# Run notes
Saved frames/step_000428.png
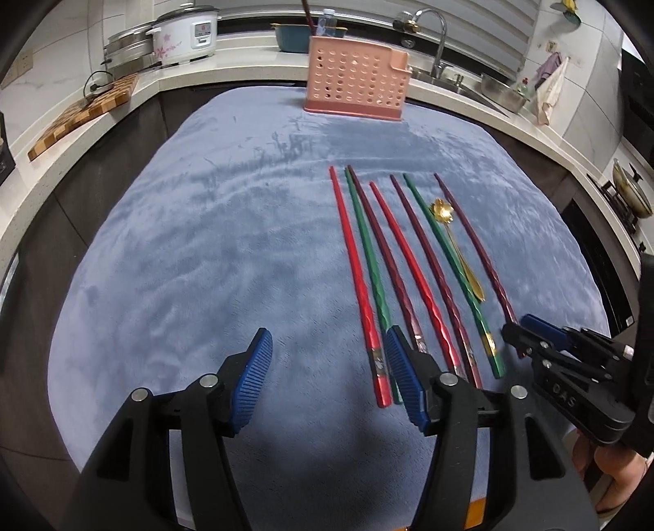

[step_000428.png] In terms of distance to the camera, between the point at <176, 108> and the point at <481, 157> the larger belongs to the point at <176, 108>.
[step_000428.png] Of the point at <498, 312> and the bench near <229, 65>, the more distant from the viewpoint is the bench near <229, 65>.
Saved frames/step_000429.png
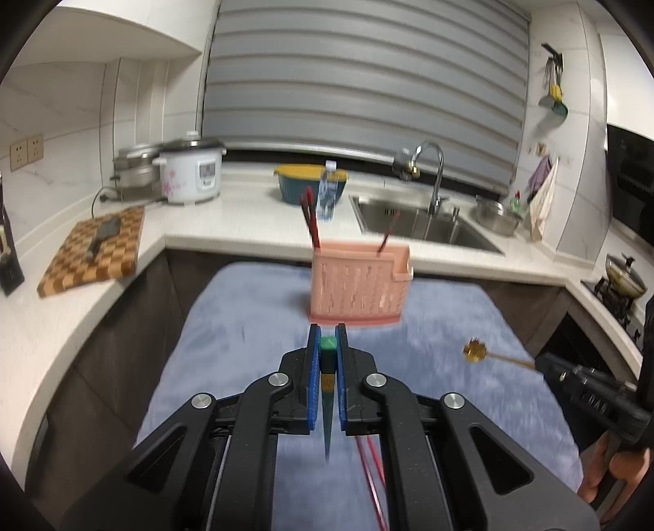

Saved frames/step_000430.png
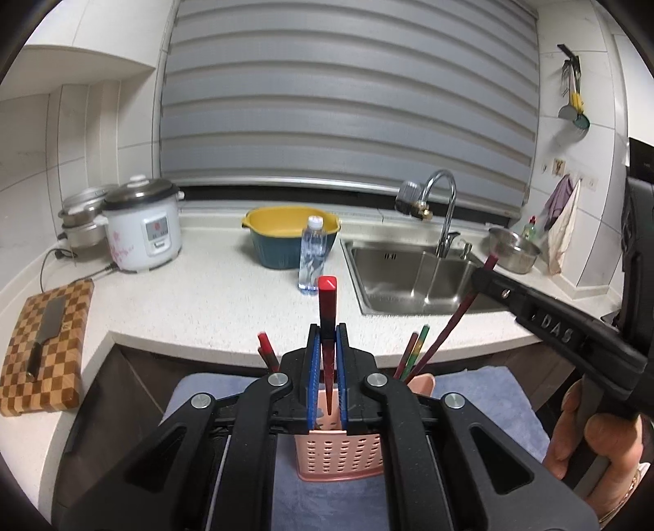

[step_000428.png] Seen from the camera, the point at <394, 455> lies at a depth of 11.7 cm.
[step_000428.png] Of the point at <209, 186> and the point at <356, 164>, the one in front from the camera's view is the point at <209, 186>.
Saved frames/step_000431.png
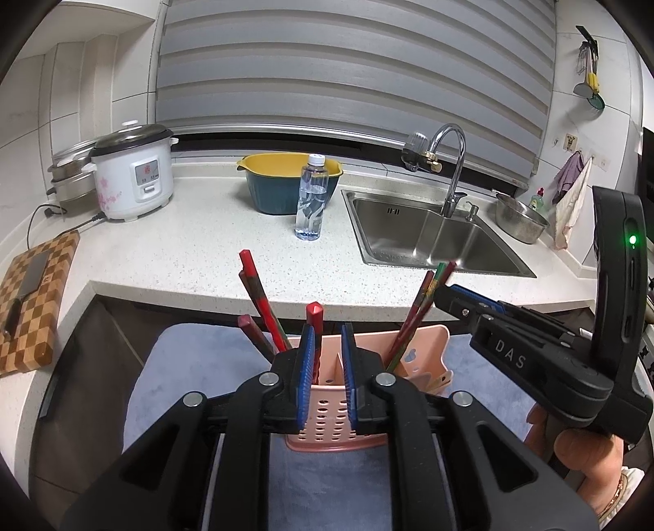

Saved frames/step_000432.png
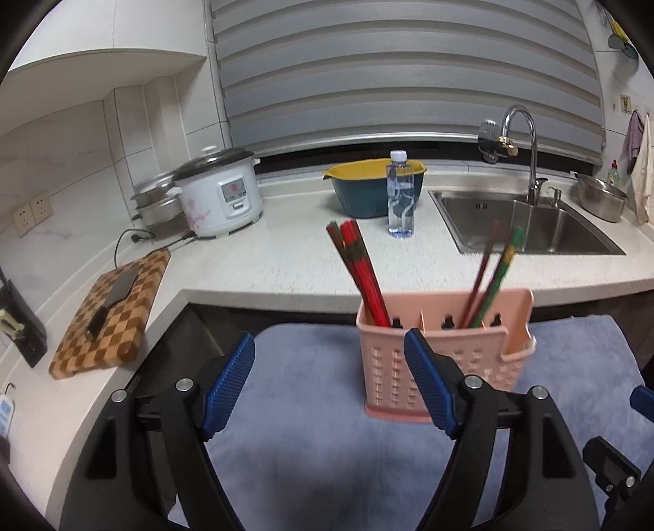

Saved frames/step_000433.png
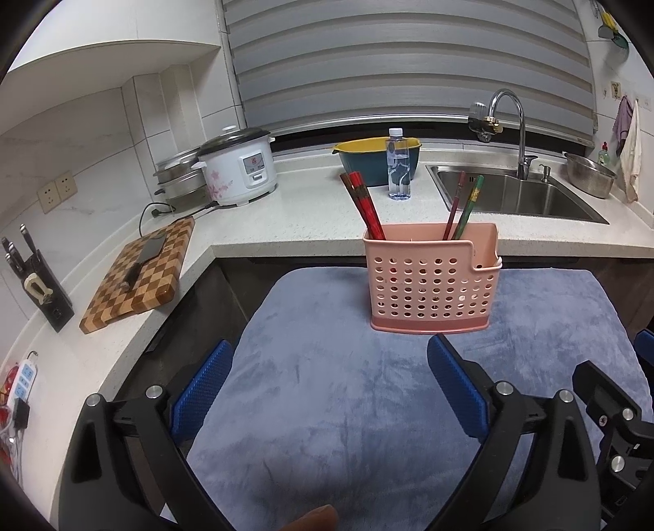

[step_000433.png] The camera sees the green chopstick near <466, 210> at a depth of 28.9 cm.
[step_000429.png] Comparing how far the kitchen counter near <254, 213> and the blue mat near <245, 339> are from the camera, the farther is the kitchen counter.
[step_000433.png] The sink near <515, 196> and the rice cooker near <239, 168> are 98.3 cm apart.
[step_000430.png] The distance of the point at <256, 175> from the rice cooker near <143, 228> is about 46.5 cm.
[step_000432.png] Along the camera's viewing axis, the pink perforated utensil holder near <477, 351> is 18.1 cm out.
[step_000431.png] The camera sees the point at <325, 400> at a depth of 19.0 cm.
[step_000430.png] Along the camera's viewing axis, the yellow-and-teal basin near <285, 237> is 59.4 cm out.
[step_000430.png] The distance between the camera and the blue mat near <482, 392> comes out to 39.7 cm.
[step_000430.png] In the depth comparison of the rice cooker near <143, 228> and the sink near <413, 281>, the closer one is the rice cooker.
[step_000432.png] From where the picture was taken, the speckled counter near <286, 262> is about 49.9 cm away.
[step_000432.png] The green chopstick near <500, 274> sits 20.0 cm from the camera.
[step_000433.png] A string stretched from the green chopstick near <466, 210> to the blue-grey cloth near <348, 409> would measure 29.1 cm.
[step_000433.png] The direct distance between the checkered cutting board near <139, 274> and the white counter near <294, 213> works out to 41.6 cm.
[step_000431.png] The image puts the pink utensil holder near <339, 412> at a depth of 19.7 cm.
